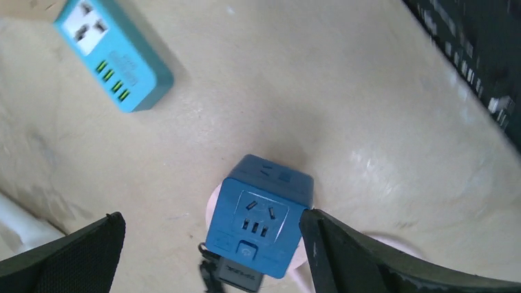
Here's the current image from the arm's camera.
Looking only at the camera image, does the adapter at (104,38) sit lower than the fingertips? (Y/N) N.
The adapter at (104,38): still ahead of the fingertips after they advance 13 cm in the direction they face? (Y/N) Y
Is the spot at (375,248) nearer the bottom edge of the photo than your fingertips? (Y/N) Y.
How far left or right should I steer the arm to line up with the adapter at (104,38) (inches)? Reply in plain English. The off-center distance of the adapter at (104,38) from the gripper centerline is 3.9 in to the left.
